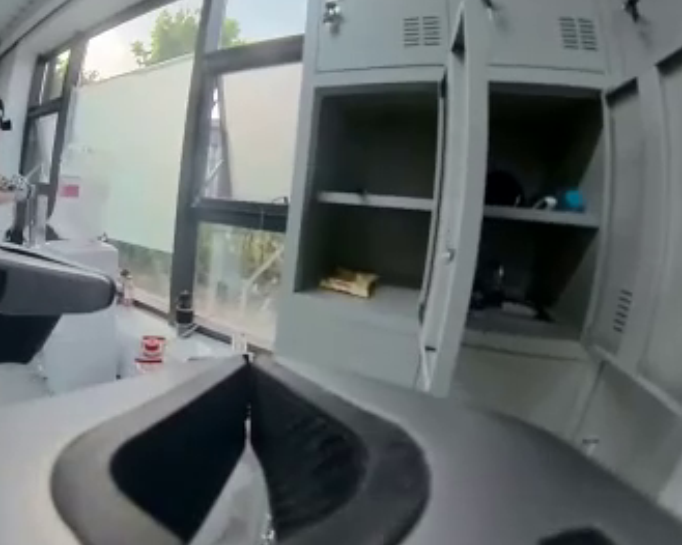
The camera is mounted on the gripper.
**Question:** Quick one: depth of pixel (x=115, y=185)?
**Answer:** 5.7 feet

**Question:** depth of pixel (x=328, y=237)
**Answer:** 2.4 feet

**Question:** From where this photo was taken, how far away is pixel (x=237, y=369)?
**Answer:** 0.3 feet

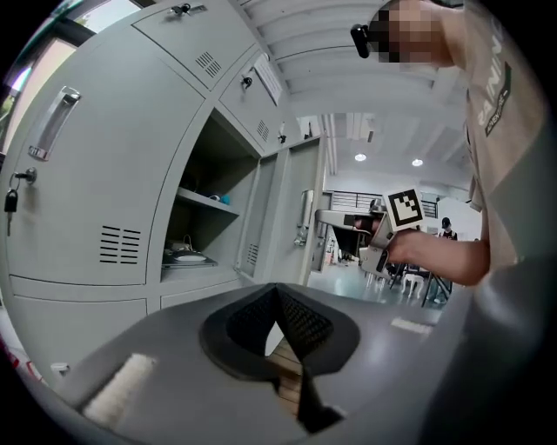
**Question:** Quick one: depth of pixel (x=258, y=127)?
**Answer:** 1.4 feet

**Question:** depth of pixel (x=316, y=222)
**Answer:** 0.9 feet

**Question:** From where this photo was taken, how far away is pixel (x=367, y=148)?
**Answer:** 15.6 feet

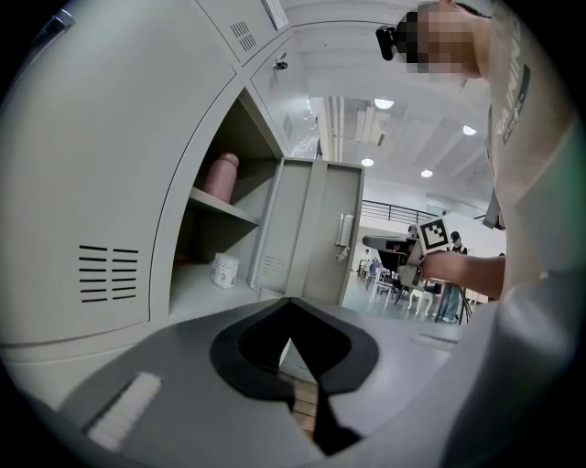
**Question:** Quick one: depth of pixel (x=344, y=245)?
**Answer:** 1.1 feet

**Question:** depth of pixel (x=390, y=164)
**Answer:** 16.4 feet

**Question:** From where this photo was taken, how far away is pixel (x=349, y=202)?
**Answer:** 1.2 feet

